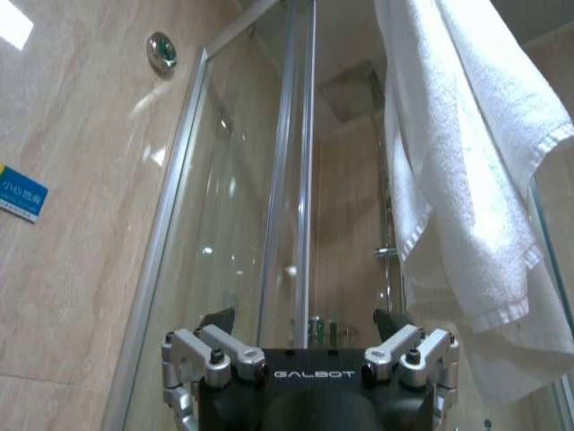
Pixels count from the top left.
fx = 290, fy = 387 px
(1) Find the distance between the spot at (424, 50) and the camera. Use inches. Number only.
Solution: 18.1
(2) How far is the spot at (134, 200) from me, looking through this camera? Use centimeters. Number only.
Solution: 75.8
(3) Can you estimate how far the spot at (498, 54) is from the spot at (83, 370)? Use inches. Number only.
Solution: 34.8
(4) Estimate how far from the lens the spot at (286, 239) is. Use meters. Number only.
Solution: 0.555
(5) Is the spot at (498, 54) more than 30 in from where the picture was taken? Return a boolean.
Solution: False
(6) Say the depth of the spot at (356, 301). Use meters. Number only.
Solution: 1.295
